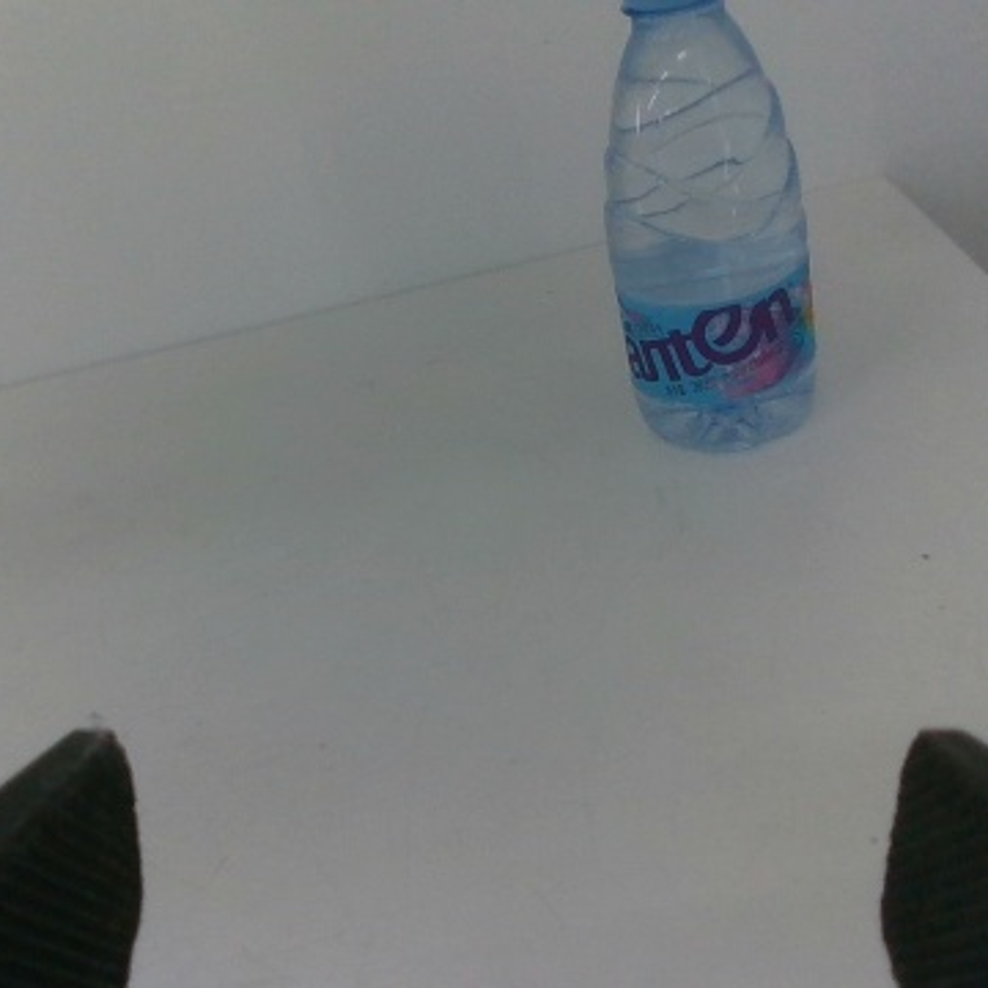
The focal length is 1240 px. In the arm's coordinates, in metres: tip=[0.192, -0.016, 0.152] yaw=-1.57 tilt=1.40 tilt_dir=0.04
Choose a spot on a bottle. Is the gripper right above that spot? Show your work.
Bottle: at (714, 234)
Going straight down, the gripper lands: below the picture
Error right in the picture ≈ 0.068 m
Error up in the picture ≈ 0.299 m
Picture right, in the arm's axes = (cos(yaw), sin(yaw)) = (cos(-1.57), sin(-1.57)) = (0.001, -1.000)
Picture up, in the arm's axes = (-sin(yaw), cos(yaw)) = (1.000, 0.001)
Move = error right · picture right + error up · picture up = 0.068 · (0.001, -1.000) + 0.299 · (1.000, 0.001) = (0.299, -0.068) m
Goal = tip + move = (0.192, -0.016) + (0.299, -0.068) = (0.491, -0.084) m
Length of the move = √(0.299² + (-0.068)²) = 0.307 m
Lined up (within 0.02 m)? 0.307 ≥ 0.02, so no
